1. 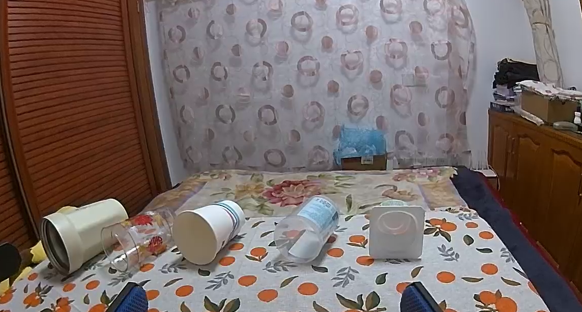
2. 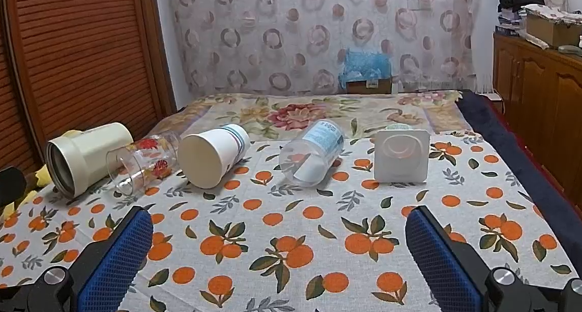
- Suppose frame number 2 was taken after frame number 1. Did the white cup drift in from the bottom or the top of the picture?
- The bottom.
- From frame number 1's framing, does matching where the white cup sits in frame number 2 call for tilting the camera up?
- No.
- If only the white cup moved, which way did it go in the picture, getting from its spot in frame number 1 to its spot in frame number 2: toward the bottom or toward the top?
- Toward the top.
